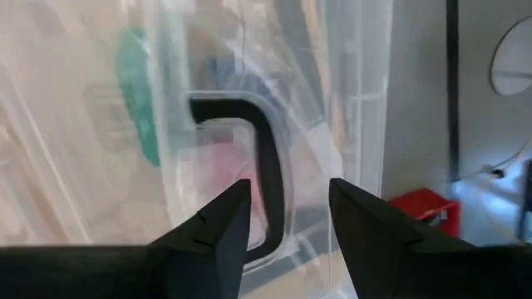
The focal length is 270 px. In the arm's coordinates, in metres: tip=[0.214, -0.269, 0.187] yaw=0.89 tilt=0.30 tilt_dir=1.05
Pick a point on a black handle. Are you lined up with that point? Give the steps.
Black handle: at (220, 108)
Spot straight below the gripper: (220, 110)
Offset right in the image ≈ 0.000 m
Offset up in the image ≈ 0.003 m
Image right, in the arm's axes = (cos(yaw), sin(yaw)) = (cos(0.89), sin(0.89)) = (0.629, 0.777)
Image up, in the arm's axes = (-sin(yaw), cos(yaw)) = (-0.777, 0.629)
Move = offset right × image right + offset up × image up = 0.000 × (0.629, 0.777) + 0.003 × (-0.777, 0.629) = (-0.002, 0.002) m
Goal = tip + move = (0.214, -0.269) + (-0.002, 0.002) = (0.212, -0.267) m
Distance to move = √((-0.002)² + 0.002²) = 0.003 m
Lined up (within 0.02 m)? 0.003 < 0.02, so yes
